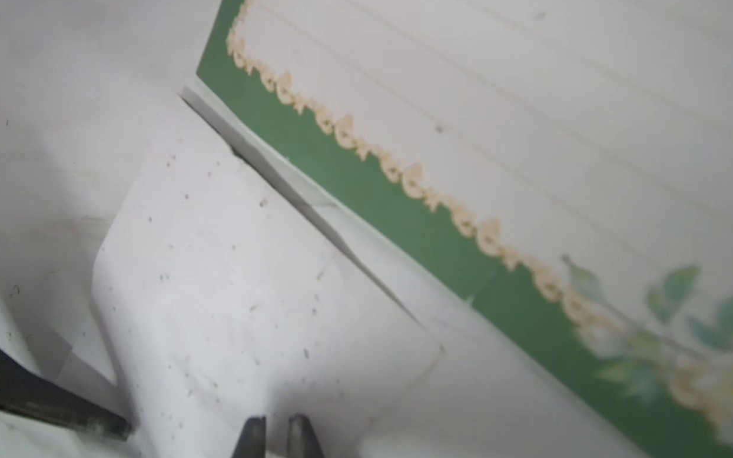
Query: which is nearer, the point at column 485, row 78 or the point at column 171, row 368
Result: point at column 485, row 78
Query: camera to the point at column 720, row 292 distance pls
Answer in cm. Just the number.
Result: 6.9
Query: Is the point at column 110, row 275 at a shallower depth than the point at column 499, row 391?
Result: no
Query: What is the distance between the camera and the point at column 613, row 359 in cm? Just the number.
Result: 7.4
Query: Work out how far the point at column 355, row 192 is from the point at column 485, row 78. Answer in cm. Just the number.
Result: 3.0
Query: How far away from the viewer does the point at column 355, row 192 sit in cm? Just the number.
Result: 8.5
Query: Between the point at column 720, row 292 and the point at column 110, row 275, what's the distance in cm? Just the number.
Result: 14.1
